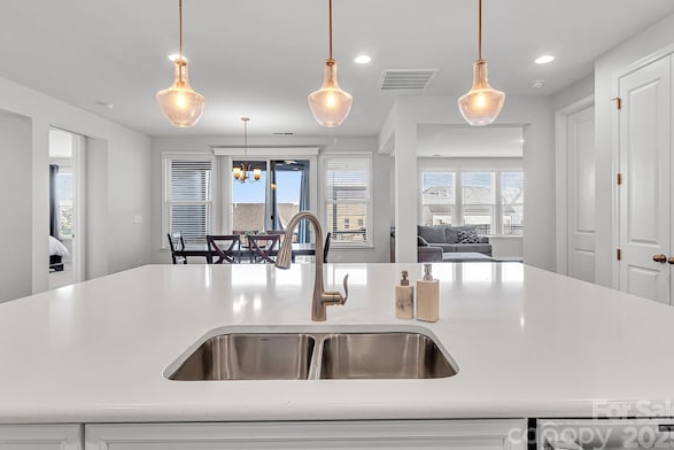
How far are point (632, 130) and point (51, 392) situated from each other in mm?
3669

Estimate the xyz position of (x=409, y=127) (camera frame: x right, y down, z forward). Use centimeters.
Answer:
(84, -112, 438)

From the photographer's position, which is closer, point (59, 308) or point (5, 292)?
point (59, 308)

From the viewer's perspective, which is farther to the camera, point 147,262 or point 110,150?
point 147,262

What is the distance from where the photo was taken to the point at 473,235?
8342 millimetres

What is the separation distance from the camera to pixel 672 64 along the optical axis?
8.27ft

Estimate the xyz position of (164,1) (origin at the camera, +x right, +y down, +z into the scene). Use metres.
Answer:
(-1.09, -1.42, 2.42)

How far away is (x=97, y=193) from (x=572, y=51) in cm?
608

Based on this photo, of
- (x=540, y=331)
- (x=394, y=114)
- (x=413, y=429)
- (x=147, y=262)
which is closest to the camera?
(x=413, y=429)

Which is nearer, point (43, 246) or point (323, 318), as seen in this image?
point (323, 318)

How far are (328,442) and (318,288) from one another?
1.61 feet

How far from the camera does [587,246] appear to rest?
12.7ft

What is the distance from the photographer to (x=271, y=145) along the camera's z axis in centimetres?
679

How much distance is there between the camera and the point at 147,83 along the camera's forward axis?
155 inches

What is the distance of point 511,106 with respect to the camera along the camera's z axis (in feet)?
14.4

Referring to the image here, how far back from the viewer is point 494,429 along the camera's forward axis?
630 millimetres

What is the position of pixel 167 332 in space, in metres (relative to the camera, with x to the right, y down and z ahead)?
(-0.43, 0.27, 0.99)

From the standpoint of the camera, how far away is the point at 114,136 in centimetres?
571

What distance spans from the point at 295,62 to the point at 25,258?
363cm

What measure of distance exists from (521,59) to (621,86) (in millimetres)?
807

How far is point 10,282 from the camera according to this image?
4.27 metres

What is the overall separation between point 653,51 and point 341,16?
2.25m

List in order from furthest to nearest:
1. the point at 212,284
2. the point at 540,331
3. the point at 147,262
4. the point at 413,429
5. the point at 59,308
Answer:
1. the point at 147,262
2. the point at 212,284
3. the point at 59,308
4. the point at 540,331
5. the point at 413,429
